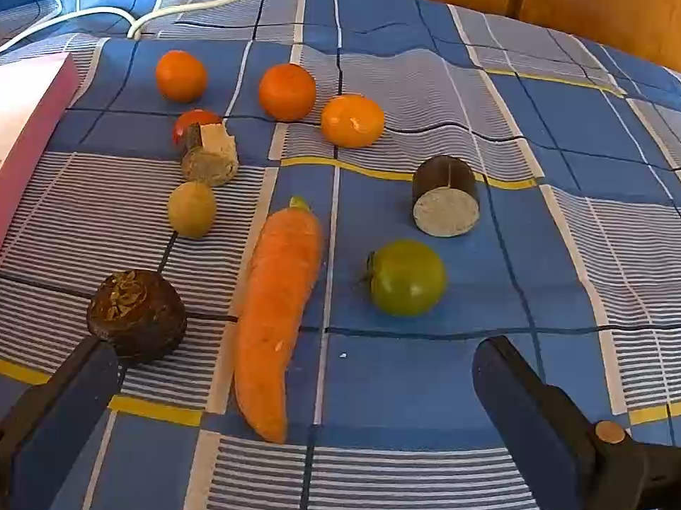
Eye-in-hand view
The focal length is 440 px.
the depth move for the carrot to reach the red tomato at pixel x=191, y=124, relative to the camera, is farther
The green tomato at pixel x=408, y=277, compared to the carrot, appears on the right side in the image.
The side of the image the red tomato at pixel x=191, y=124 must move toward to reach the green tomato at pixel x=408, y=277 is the right.
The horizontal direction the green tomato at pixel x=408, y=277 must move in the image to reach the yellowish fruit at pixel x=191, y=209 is left.
